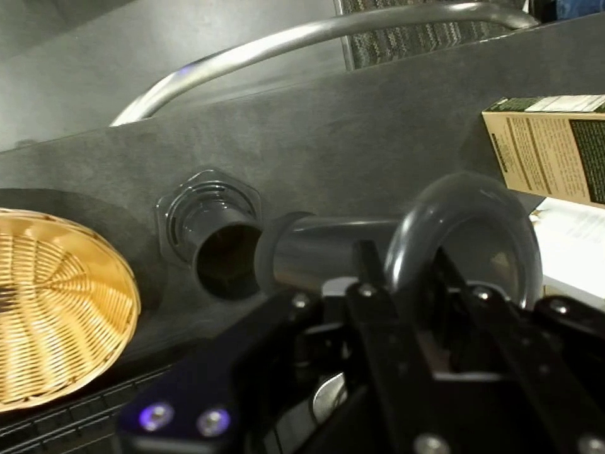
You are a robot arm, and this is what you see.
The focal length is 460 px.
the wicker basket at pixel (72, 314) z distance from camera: 16 inches
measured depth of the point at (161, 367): 16 inches
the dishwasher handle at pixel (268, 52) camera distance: 20 inches
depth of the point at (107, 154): 15 inches
